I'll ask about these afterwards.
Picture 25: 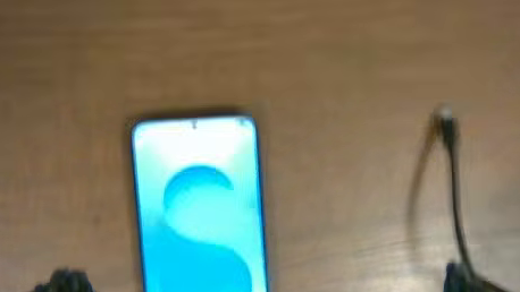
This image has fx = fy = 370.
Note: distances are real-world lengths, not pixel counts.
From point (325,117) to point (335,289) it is 0.11 m.
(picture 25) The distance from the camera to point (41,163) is 0.22 m.
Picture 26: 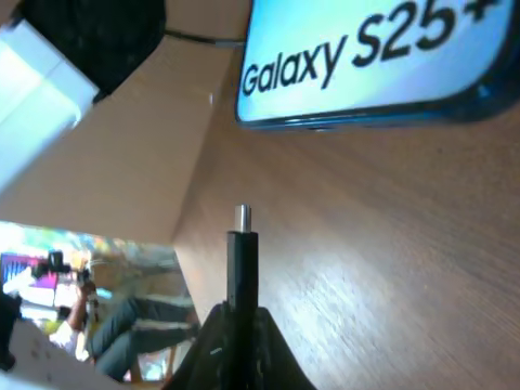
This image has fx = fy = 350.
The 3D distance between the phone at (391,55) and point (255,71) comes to 0.04 m.
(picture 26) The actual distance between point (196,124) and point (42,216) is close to 0.40 m.
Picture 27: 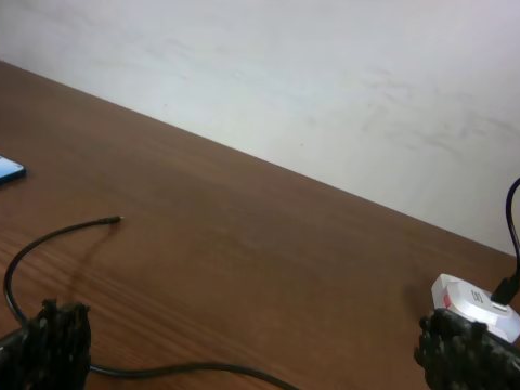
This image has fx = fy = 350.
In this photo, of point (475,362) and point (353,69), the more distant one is point (353,69).
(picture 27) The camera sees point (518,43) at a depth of 0.47 m.
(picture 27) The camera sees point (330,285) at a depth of 0.39 m.
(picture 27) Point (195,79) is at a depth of 0.62 m.
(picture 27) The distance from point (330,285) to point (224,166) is 0.28 m.
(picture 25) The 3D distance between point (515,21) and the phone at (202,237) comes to 0.26 m.
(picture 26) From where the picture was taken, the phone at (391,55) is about 0.06 m away.
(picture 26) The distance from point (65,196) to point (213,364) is 0.83 m.
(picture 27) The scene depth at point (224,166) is 0.58 m.
